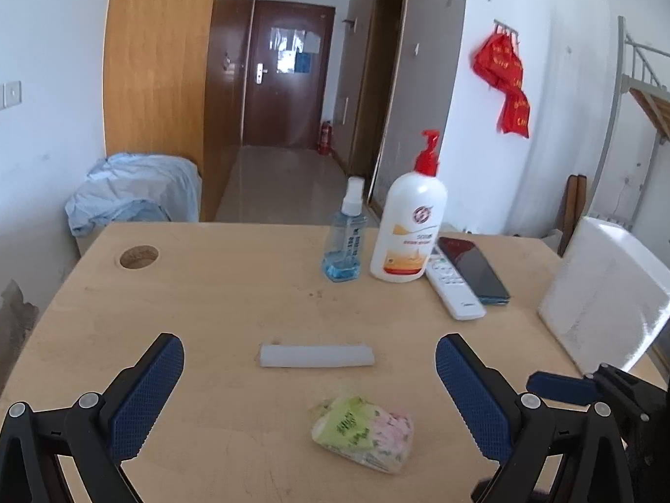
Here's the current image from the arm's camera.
If a robot mixed up left and right and fetched what it thought was the left one of the black phone and the small spray bottle located at (349, 224) in this image, which would it bring, the small spray bottle located at (349, 224) or the black phone?
=> The black phone.
In a horizontally flipped copy of this photo, which side of the small spray bottle located at (349, 224) would the black phone be on: right or left?
=> Left.
